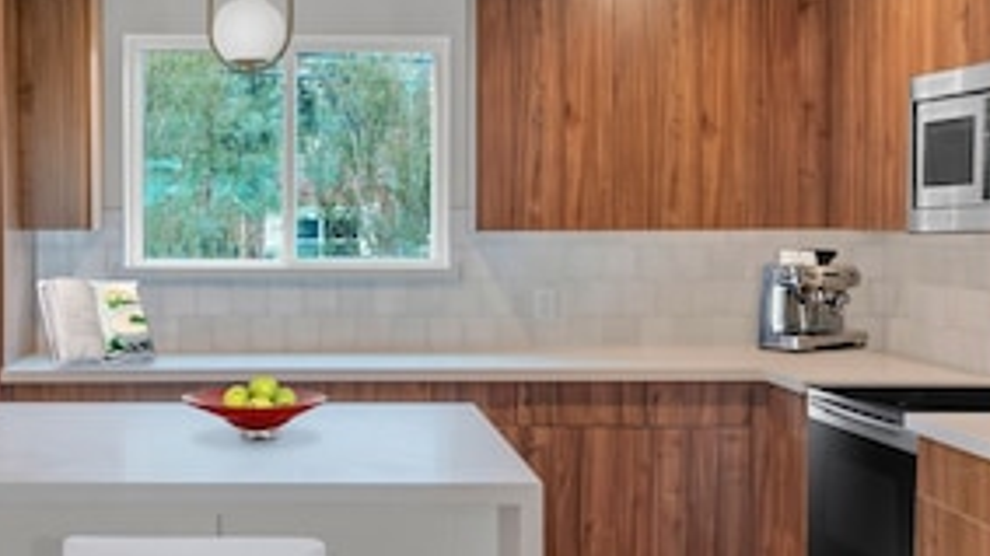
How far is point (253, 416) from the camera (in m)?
2.908
